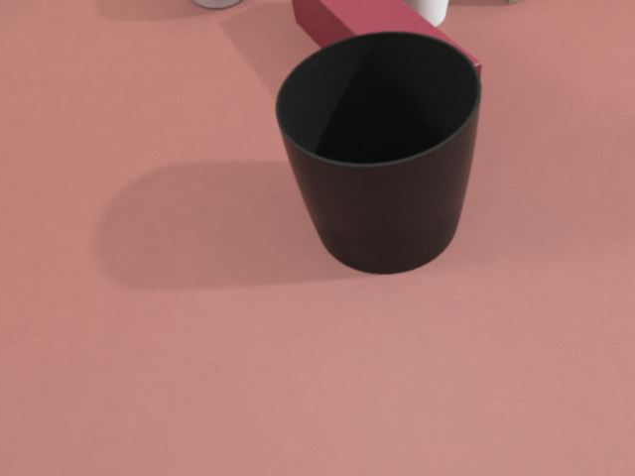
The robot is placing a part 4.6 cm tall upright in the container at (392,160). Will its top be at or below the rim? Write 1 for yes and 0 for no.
1
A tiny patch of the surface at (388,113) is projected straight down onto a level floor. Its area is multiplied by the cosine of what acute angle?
86°
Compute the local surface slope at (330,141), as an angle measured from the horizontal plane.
85°
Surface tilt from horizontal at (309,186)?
87°
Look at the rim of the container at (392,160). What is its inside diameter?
10.1 cm
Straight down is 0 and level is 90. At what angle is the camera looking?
38°
